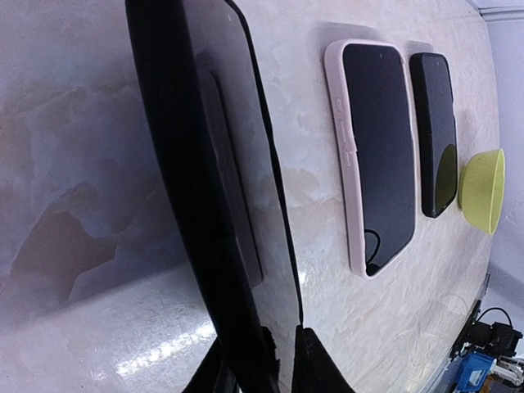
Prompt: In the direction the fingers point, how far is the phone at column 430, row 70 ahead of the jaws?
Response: 16.6cm

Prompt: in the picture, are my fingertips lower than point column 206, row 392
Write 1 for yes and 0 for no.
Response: 0

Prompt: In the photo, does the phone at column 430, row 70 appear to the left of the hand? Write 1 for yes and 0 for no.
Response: 0

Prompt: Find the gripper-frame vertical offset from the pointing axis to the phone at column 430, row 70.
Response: 9.6cm up

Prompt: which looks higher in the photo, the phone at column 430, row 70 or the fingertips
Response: the phone at column 430, row 70

